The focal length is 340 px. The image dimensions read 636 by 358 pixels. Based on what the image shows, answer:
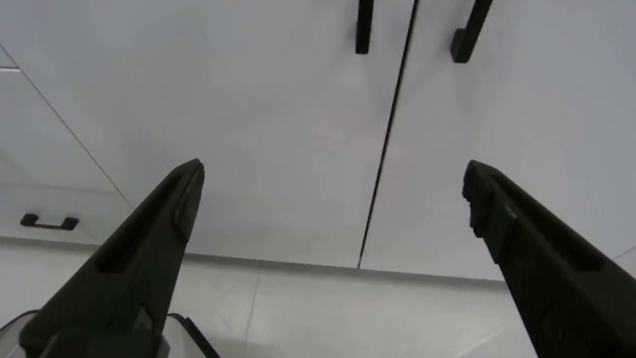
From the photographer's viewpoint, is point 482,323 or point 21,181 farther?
point 482,323

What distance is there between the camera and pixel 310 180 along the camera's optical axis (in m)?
0.451

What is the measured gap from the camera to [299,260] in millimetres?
656

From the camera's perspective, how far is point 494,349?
683mm

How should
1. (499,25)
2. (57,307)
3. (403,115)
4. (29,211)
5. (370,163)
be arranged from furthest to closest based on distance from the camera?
(29,211)
(370,163)
(403,115)
(499,25)
(57,307)

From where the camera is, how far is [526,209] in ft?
0.317

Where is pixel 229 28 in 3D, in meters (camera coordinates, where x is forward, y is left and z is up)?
(0.293, 0.077, 0.130)

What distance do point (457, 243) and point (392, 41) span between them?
1.222 feet

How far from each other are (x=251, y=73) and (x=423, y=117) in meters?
0.179

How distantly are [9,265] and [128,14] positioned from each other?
2.836 feet

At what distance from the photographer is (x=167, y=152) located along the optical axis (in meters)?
0.438

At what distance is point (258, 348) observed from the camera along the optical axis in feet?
2.268

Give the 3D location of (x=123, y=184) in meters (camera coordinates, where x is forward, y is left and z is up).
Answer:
(0.515, 0.298, -0.009)

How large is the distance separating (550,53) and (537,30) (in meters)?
0.029

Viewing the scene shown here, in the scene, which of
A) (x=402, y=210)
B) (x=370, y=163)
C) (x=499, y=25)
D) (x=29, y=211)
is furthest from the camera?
(x=29, y=211)

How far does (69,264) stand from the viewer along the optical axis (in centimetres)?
81.0

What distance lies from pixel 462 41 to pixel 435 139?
12.8 cm

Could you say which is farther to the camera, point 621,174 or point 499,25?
point 621,174

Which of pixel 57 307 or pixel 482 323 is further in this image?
pixel 482 323

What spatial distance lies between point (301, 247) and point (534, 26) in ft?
1.521

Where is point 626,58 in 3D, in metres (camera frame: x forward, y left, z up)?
(0.286, -0.257, 0.101)

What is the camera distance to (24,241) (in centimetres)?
85.1

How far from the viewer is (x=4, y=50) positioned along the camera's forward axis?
1.111 feet
